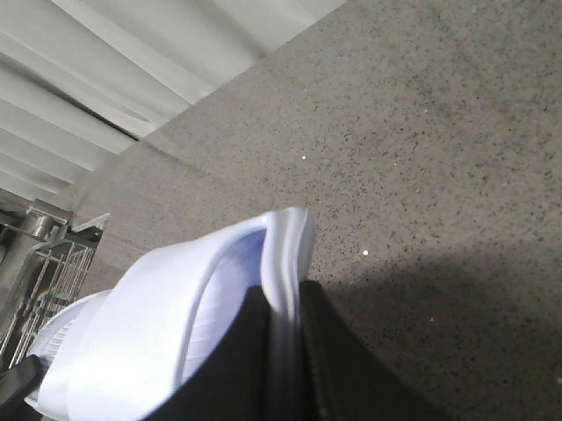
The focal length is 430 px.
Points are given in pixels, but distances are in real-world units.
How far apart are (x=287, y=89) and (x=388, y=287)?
329 millimetres

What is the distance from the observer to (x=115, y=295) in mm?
182

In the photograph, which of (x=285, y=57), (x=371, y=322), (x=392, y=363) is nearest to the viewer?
(x=392, y=363)

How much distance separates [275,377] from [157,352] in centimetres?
7.7

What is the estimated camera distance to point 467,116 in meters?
0.332

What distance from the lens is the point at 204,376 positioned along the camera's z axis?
74mm

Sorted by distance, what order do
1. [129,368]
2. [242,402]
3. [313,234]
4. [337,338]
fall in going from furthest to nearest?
[129,368] → [313,234] → [337,338] → [242,402]

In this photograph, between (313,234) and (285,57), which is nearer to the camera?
(313,234)

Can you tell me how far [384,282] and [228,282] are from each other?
0.184 metres

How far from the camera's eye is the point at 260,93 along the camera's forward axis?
0.611m

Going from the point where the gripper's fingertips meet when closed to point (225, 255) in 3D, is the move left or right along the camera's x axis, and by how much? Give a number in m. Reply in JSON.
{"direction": "left", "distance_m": 0.022}

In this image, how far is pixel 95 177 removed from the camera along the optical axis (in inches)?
42.53

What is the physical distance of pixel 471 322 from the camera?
0.260 metres

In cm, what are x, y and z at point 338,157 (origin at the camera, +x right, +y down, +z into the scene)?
(5.3, -4.3, 42.2)

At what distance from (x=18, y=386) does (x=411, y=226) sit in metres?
0.298

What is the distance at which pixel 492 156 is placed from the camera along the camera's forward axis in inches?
11.84

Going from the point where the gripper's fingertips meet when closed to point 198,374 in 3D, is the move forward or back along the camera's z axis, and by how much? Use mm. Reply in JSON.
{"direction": "back", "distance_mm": 42}

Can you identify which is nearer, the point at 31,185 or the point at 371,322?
the point at 371,322

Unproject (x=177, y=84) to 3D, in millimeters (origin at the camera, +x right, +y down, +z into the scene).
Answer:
(-184, -202, 744)

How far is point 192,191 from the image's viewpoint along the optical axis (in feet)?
2.068

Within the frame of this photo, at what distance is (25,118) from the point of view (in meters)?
0.946

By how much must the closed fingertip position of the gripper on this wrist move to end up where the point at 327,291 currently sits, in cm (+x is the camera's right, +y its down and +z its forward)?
(3.5, 4.2, 23.6)

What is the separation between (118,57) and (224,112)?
211 millimetres

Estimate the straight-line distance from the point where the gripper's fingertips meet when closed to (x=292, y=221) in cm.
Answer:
2.8

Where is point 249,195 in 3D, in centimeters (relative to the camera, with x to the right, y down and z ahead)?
(-4.1, -0.8, 51.1)

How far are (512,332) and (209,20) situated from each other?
56.5 centimetres

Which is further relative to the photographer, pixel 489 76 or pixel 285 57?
pixel 285 57
